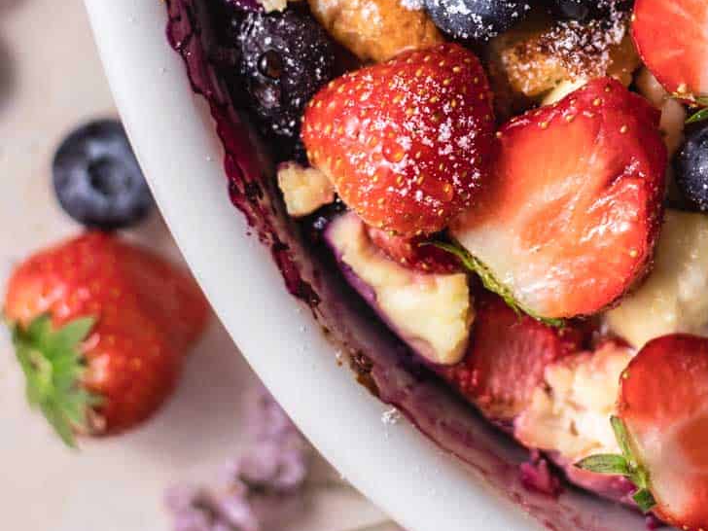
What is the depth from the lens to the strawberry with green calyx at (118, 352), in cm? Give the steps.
Opposite edges: (102, 233), (102, 438)
Actual span across the view ≈ 3.0 cm
Span in the image = 438 − 233 = 205 px
Focal length ≈ 4190 px
Depth = focal length × actual span / span in the image = 4190 × 3.0 / 205 = 61.3 cm
